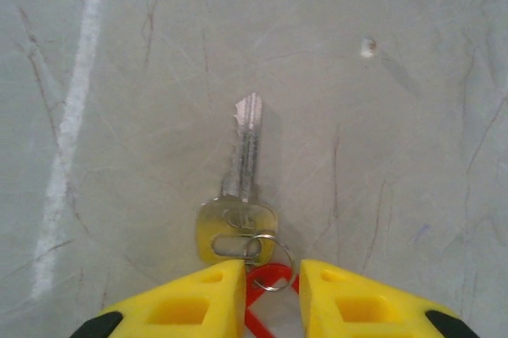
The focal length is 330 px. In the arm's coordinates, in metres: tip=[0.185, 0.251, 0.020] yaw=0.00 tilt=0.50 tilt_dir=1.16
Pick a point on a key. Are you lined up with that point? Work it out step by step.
Key: at (236, 215)
Where the gripper would land: (265, 264)
Error right in the image ~ -0.009 m
Error up in the image ~ 0.015 m
Image right, in the arm's axes = (cos(yaw), sin(yaw)) = (cos(0.00), sin(0.00)) = (1.000, 0.000)
Image up, in the arm's axes = (-sin(yaw), cos(yaw)) = (0.000, 1.000)
Move = error right * image right + error up * image up = -0.009 * (1.000, 0.000) + 0.015 * (0.000, 1.000) = (-0.009, 0.015) m
Goal = tip + move = (0.185, 0.251) + (-0.009, 0.015) = (0.176, 0.266) m
Length of the move = sqrt((-0.009)**2 + 0.015**2) = 0.017 m
Lined up (within 0.02 m)? 0.017 < 0.02, so yes
